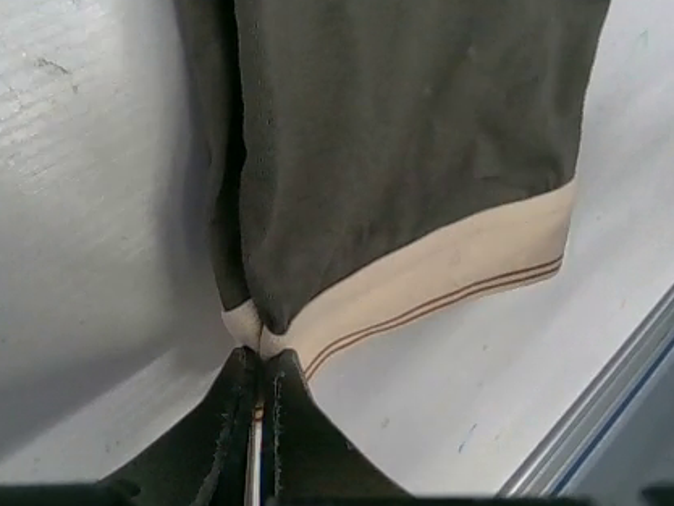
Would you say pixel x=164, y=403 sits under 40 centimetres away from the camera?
Yes.
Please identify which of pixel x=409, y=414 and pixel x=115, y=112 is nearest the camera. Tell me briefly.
Pixel x=115, y=112, it seems.
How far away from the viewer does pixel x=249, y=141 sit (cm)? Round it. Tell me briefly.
About 14 centimetres.
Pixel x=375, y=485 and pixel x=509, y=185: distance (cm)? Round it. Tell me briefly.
approx 15 centimetres
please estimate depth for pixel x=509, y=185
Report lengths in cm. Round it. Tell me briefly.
Maybe 21 centimetres.
